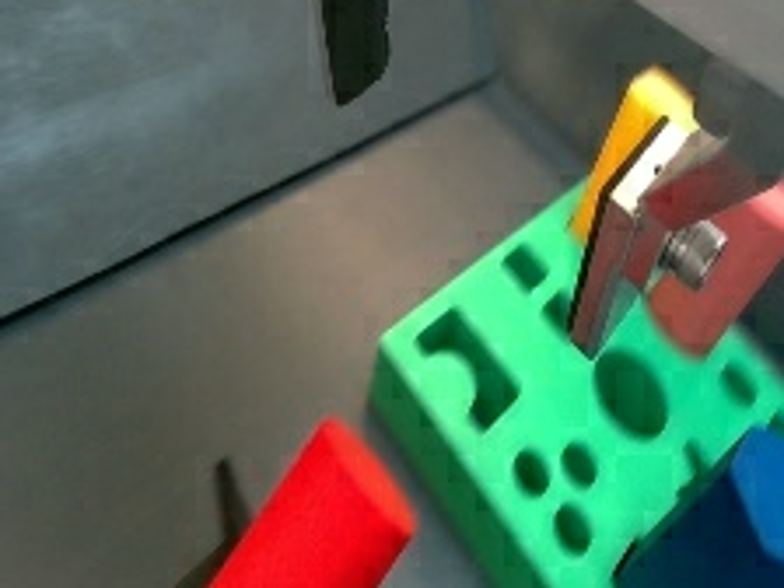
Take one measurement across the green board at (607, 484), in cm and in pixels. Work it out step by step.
Real size ~ 24.7 cm
Opposite edges: (486, 577), (767, 362)
Size in pixels = sqrt((767 - 486)**2 + (577 - 362)**2) = 354 px
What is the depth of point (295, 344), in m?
0.376
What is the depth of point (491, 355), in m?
0.350
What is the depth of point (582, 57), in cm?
53.3
